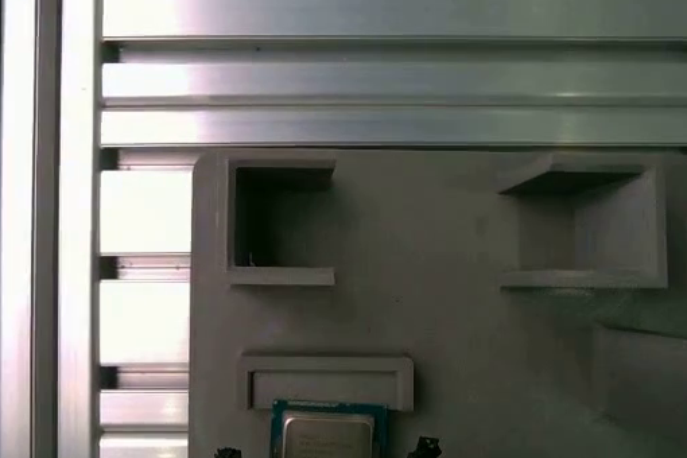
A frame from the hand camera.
width check, the grey holder block at column 593, row 210 vs 3.2 inches: is it wider
Write 1 for yes and 0 for no.
Answer:
0
How far off is the grey holder block at column 593, row 210 from whoever took this picture (inches)?
Answer:
6.9
